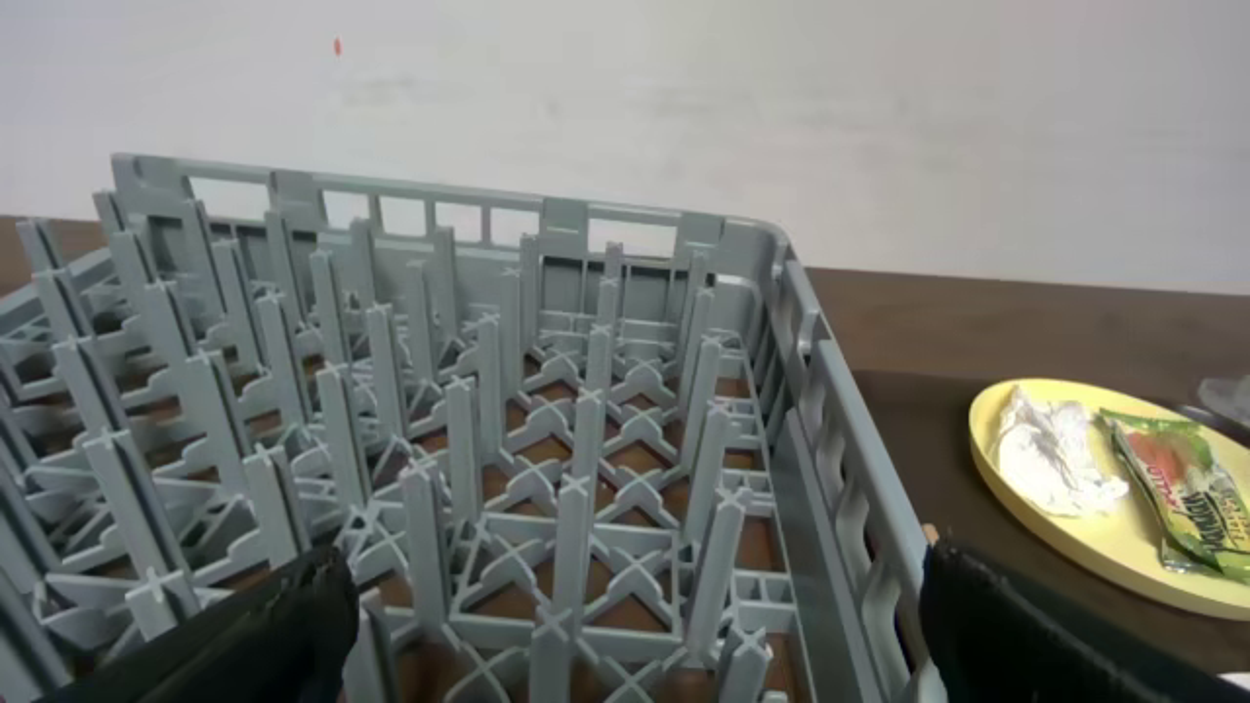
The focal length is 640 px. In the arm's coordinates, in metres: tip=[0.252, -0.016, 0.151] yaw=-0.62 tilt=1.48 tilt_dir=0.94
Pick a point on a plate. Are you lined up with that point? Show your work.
Plate: pixel (1094, 526)
Where the gripper would land if lowered straight down: below the image
Gap right in the image ≈ 0.274 m
Gap up in the image ≈ 0.184 m
Image right, in the arm's axes = (cos(yaw), sin(yaw)) = (cos(-0.62), sin(-0.62)) = (0.814, -0.581)
Image up, in the arm's axes = (-sin(yaw), cos(yaw)) = (0.581, 0.814)
Move = gap right × image right + gap up × image up = 0.274 × (0.814, -0.581) + 0.184 × (0.581, 0.814) = (0.330, -0.009) m
Target = tip + move = (0.252, -0.016) + (0.330, -0.009) = (0.582, -0.025) m
Distance to move = √(0.330² + (-0.009)²) = 0.330 m
Lined up (within 0.02 m)? 0.330 ≥ 0.02, so no
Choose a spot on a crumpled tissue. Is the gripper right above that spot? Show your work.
Crumpled tissue: pixel (1045, 446)
Where the gripper would land if lowered straight down: below the image
Gap right in the image ≈ 0.259 m
Gap up in the image ≈ 0.224 m
Image right, in the arm's axes = (cos(yaw), sin(yaw)) = (cos(-0.62), sin(-0.62)) = (0.814, -0.581)
Image up, in the arm's axes = (-sin(yaw), cos(yaw)) = (0.581, 0.814)
Move = gap right × image right + gap up × image up = 0.259 × (0.814, -0.581) + 0.224 × (0.581, 0.814) = (0.341, 0.032) m
Target = tip + move = (0.252, -0.016) + (0.341, 0.032) = (0.593, 0.016) m
Distance to move = √(0.341² + 0.032²) = 0.342 m
Lined up (within 0.02 m)? 0.342 ≥ 0.02, so no
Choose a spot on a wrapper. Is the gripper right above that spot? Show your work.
Wrapper: pixel (1182, 489)
Where the gripper would land if lowered straight down: below the image
Gap right in the image ≈ 0.329 m
Gap up in the image ≈ 0.202 m
Image right, in the arm's axes = (cos(yaw), sin(yaw)) = (cos(-0.62), sin(-0.62)) = (0.814, -0.581)
Image up, in the arm's axes = (-sin(yaw), cos(yaw)) = (0.581, 0.814)
Move = gap right × image right + gap up × image up = 0.329 × (0.814, -0.581) + 0.202 × (0.581, 0.814) = (0.385, -0.027) m
Target = tip + move = (0.252, -0.016) + (0.385, -0.027) = (0.637, -0.043) m
Distance to move = √(0.385² + (-0.027)²) = 0.386 m
Lined up (within 0.02 m)? 0.386 ≥ 0.02, so no
